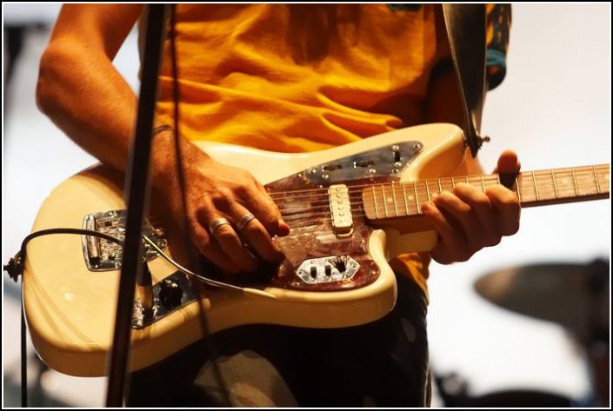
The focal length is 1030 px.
1. When you look at this photo, can you tell me which of the two, the spot at pixel <432, 39> or the spot at pixel <160, 206>, is positioned farther away from the camera that took it?
The spot at pixel <432, 39>.
2. Under 180 cm from the camera, the black trousers? True or false?
True.
3. Guess how far the electric guitar is from the lens. (Unit: cm)
Approximately 110.3 cm.
